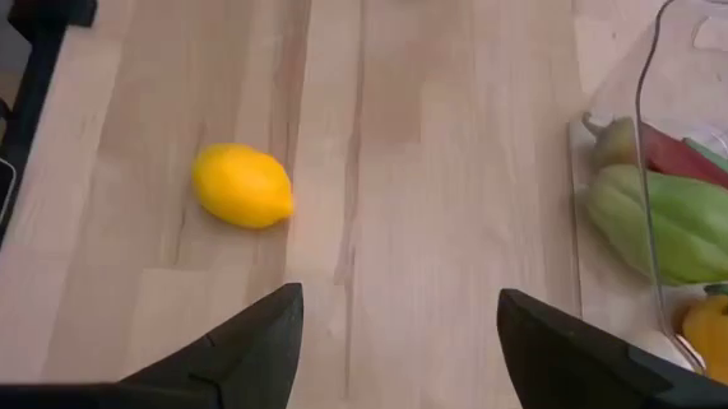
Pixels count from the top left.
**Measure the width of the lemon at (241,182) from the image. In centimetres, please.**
Somewhere near 5.8 cm.

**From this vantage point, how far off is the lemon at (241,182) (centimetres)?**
Estimated at 24.9 cm.

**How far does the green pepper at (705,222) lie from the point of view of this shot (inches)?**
10.0 in, roughly.

